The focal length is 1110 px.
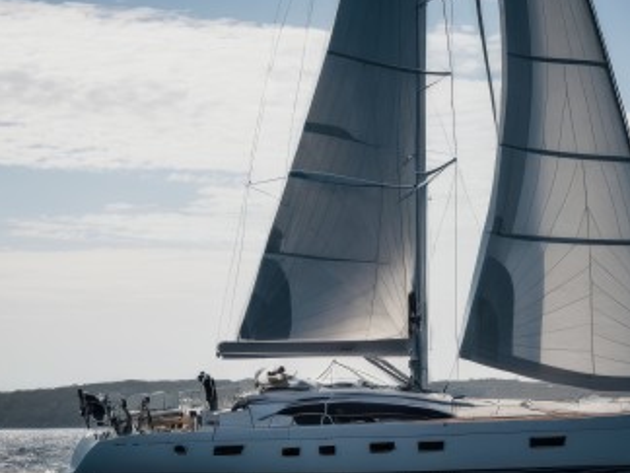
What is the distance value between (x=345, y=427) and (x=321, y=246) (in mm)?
5139

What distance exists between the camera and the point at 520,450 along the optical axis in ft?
84.9

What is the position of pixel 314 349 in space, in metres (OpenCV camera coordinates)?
(-0.02, 2.94, 29.14)

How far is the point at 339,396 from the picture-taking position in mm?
27432

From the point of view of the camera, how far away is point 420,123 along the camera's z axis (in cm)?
2967

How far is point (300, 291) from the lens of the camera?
96.1ft

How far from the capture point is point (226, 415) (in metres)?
27.8

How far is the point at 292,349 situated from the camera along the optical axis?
29.2m

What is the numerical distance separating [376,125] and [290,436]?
8.53 m

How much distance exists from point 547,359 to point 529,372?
0.55 metres

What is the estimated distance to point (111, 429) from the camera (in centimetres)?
3125

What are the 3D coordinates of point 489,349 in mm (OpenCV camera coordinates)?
(4385, 2840, 27935)

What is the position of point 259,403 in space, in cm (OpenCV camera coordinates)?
(-137, 416, 2782)

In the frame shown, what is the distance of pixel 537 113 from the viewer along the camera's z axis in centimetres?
2819

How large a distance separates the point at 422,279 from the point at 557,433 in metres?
5.47

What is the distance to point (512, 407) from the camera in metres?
29.1

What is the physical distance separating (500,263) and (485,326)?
162 centimetres

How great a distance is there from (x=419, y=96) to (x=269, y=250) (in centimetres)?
575
